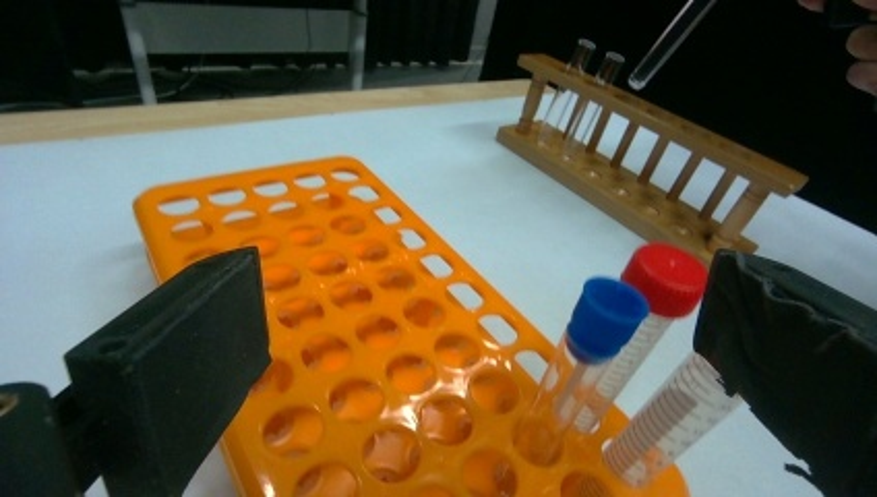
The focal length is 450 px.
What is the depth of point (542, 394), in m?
0.14
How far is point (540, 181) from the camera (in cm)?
40.8
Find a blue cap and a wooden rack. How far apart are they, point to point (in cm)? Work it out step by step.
Blue cap: at (611, 311), depth ≈ 11.2 cm
Wooden rack: at (650, 210), depth ≈ 37.5 cm
Offset in the image plane ≈ 14.3 cm
Depth offset = 37.5 - 11.2 = 26.3 cm
Total distance = sqrt(offset in the image plane^2 + depth offset^2) = sqrt(14.3^2 + 26.3^2) = 29.9 cm
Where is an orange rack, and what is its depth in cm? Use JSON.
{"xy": [387, 400], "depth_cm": 15.4}
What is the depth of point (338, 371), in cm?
16.0
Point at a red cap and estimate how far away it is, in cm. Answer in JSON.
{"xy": [664, 274], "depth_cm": 11.9}
